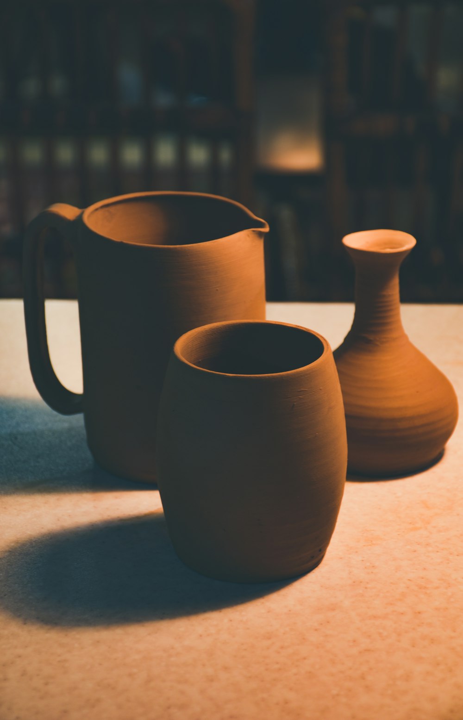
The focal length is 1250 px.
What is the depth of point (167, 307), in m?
0.655
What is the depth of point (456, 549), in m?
0.648
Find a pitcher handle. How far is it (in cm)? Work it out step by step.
Pixel: (37, 308)
Edges: (43, 210), (53, 409)
Size in pixels = √((53 − 43)² + (409 − 210)²) = 199 px
True size ≈ 11.5 cm
Depth = focal length × true size / size in pixels = 1250 × 11.5 / 199 = 72.2 cm
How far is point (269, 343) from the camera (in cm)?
63.8
